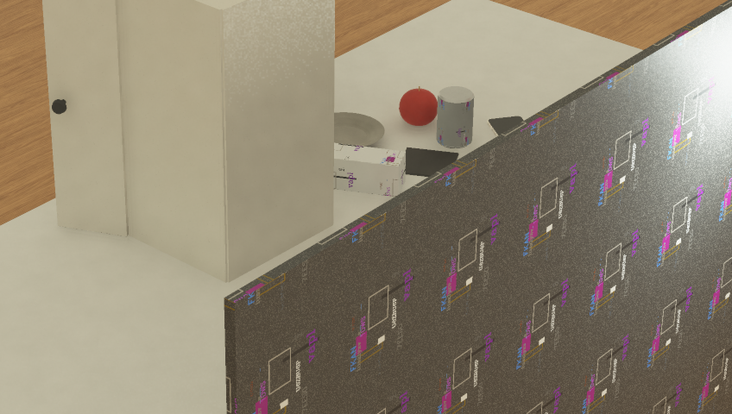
Depth estimate for the tile located at (427, 161), please. Use a full sentence. In this image, the depth of the tile located at (427, 161) is roughly 4.10 metres.
The box located at (369, 169) is how far from the camera? Use a full sentence. The estimated depth of the box located at (369, 169) from the camera is 3.97 metres.
Which is at less depth: the spot at pixel (150, 13) or the can located at (455, 116)? Use a full sentence. The nearer to the camera, of the spot at pixel (150, 13) and the can located at (455, 116), is the spot at pixel (150, 13).
What's the distance from my viewpoint to the spot at pixel (3, 40)? Use a full sentence. The photo places the spot at pixel (3, 40) at a depth of 6.06 metres.
Which of the spot at pixel (366, 266) and the spot at pixel (212, 196) is at the greater distance from the camera? Use a full sentence. Between the spot at pixel (366, 266) and the spot at pixel (212, 196), the greater distance from the camera belongs to the spot at pixel (212, 196).
Report the depth value at the spot at pixel (96, 76). Use a full sentence. The range from the camera to the spot at pixel (96, 76) is 3.68 metres.
Find the depth of the spot at pixel (221, 119). Tell me briefly. The depth of the spot at pixel (221, 119) is 3.53 metres.
If I'm looking through this camera, how far away is the spot at pixel (72, 122)? Use a full sentence. From the lens, the spot at pixel (72, 122) is about 3.74 metres away.
